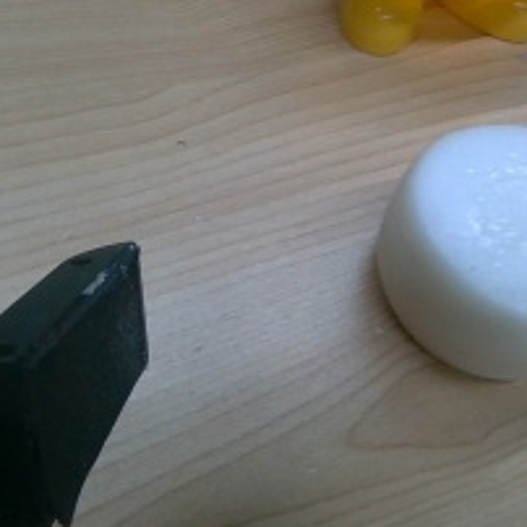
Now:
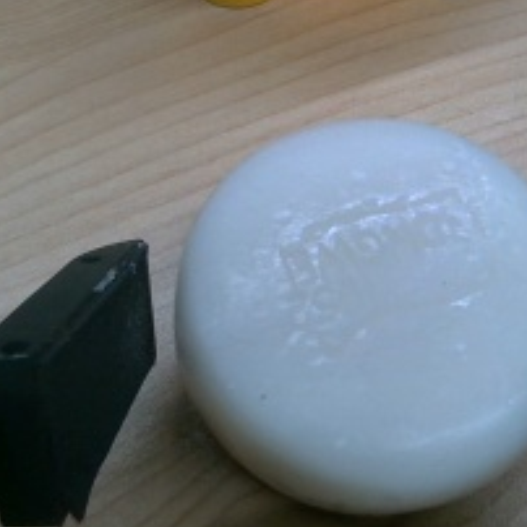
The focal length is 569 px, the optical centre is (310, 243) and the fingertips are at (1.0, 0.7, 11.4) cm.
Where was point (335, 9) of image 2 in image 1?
[447, 63]
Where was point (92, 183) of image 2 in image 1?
[288, 162]
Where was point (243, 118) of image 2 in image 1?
[389, 130]
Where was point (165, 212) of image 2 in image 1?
[342, 186]
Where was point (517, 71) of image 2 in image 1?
out of view
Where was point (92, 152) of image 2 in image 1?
[285, 142]
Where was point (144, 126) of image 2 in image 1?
[320, 128]
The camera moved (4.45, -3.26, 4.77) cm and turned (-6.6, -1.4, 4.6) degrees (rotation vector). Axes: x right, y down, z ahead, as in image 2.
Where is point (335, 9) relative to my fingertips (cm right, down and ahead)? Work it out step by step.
Match in image 1: (447, 63)
Lens distortion: small
With the camera's turn undone = (447, 63) rotated by (6.6, 1.4, -4.6) degrees = (450, -25)
Disparity in x = 450 - 335 = 115 px
Pixels from centre = 450 - 310 = 140 px
Depth = (focal length · move right - pixels from centre · move ahead) / disparity = (569 · 4.45 - 140 · 4.77) / 115 = (2532.05 - 667.8) / 115 = 1864.25 / 115 = 16.2 cm
Right of the camera = (x - centre x) · depth / focal length = (335 - 310) · 16.2 / 569 = 0.7 cm
Down from the camera = (y - centre y) · depth / focal length = (9 - 243) · 16.2 / 569 = -6.7 cm
From the fingertips = (right, down, depth) - fingertips = (0.7, -6.7, 16.2) - (1.0, 0.7, 11.4) = (-0.3, -7.4, 4.8) cm
If I closed now, would that point be between the fingertips? no
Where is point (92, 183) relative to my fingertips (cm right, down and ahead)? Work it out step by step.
Match in image 1: (288, 162)
Lens distortion: small
With the camera's turn undone = (288, 162) rotated by (6.6, 1.4, -4.6) degrees = (292, 95)
Disparity in x = 292 - 92 = 200 px
Pixels from centre = 292 - 310 = -18 px
Depth = (focal length · move right - pixels from centre · move ahead) / disparity = (569 · 4.45 - (-18) · 4.77) / 200 = (2532.05 - (-85.86)) / 200 = 2617.91 / 200 = 13.1 cm
Right of the camera = (x - centre x) · depth / focal length = (92 - 310) · 13.1 / 569 = -5.0 cm
Down from the camera = (y - centre y) · depth / focal length = (183 - 243) · 13.1 / 569 = -1.4 cm
From the fingertips = (right, down, depth) - fingertips = (-5.0, -1.4, 13.1) - (1.0, 0.7, 11.4) = (-6.0, -2.1, 1.7) cm
If I closed now, would that point be between the fingertips? no
